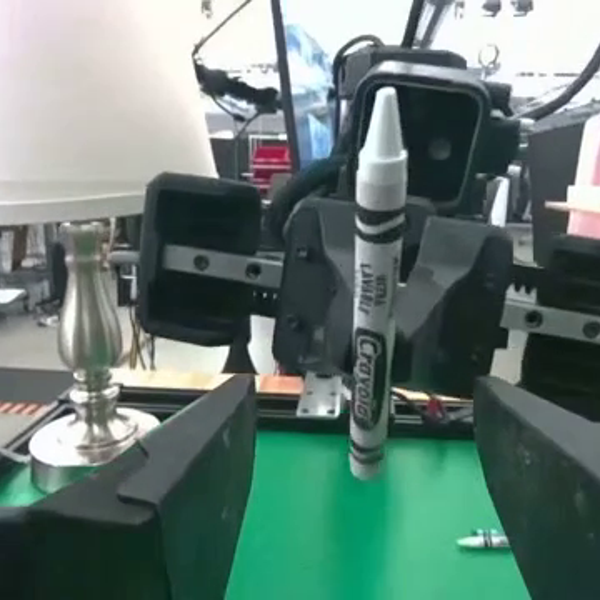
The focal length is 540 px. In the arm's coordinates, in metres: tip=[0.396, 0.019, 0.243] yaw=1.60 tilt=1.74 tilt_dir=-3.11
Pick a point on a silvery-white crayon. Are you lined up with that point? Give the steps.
Silvery-white crayon: at (370, 284)
Where the gripper would land if lowered straight down: (367, 398)
Gap right in the image ≈ 0.000 m
Gap up in the image ≈ 0.007 m
Image right, in the arm's axes = (cos(yaw), sin(yaw)) = (cos(1.60), sin(1.60)) = (-0.029, 1.000)
Image up, in the arm's axes = (-sin(yaw), cos(yaw)) = (-1.000, -0.029)
Move = gap right * image right + gap up * image up = 0.000 * (-0.029, 1.000) + 0.007 * (-1.000, -0.029) = (-0.007, 0.000) m
Goal = tip + move = (0.396, 0.019) + (-0.007, 0.000) = (0.389, 0.019) m
Distance to move = sqrt((-0.007)^2 + 0.000^2) = 0.007 m
Lined up (within 0.02 m)? 0.007 < 0.02, so yes
